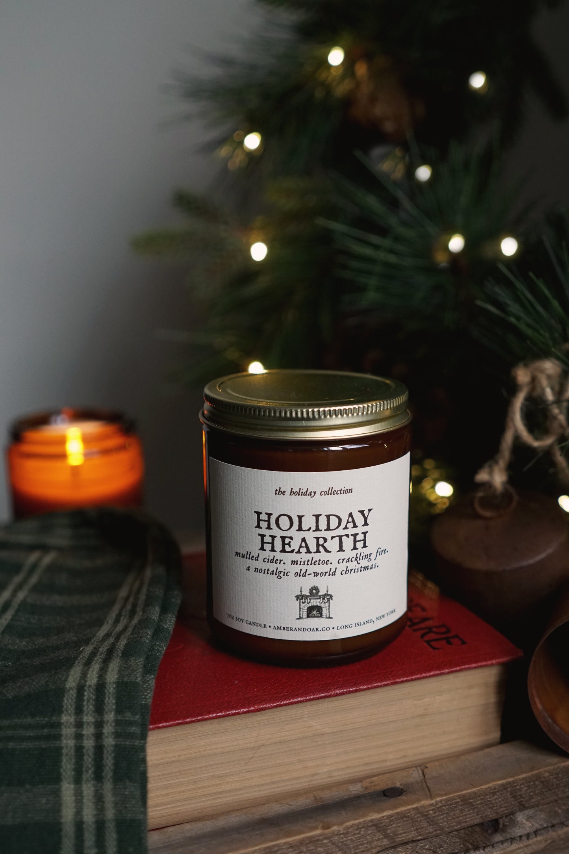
how far away is the gold metal lid at 305,404 from the camera in this shot
Give it in cm. Round it. Return JSON.

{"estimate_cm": 37}

how far away is the red hardcover book at 315,710 from the camera in this shot
Give it in cm. Round it. Return JSON.

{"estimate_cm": 37}

how far away is the lit candle in amber jar at 74,462 from the camera in this shot
Give it in cm. Round it. Return JSON.

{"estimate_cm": 55}

